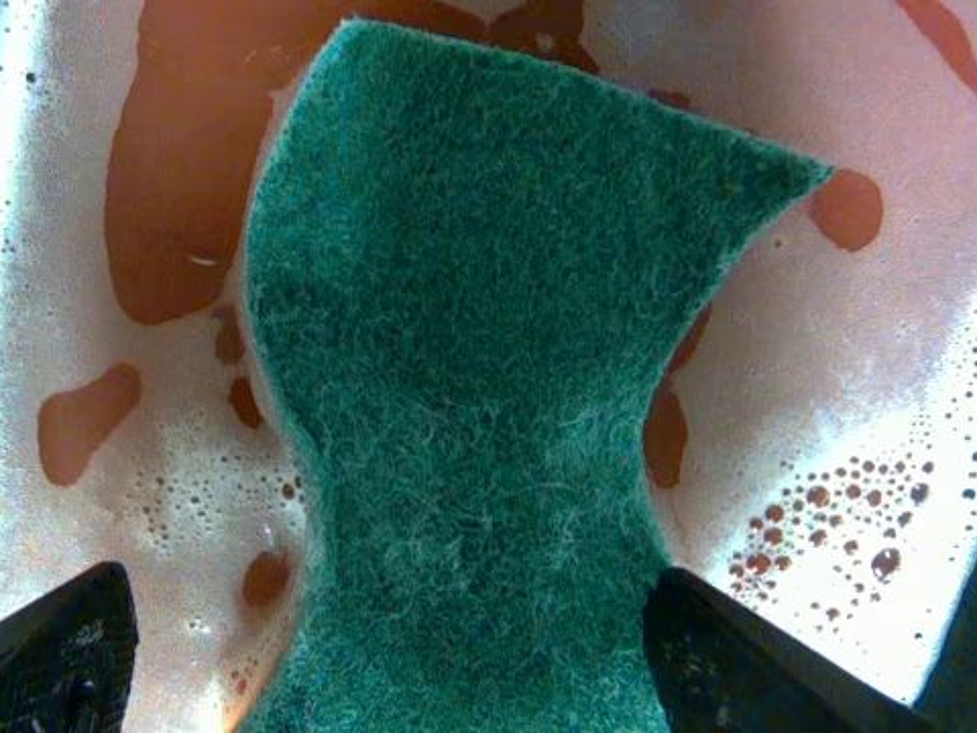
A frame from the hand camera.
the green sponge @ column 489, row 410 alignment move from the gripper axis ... right: 14 mm, up: 27 mm
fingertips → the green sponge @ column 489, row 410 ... 32 mm
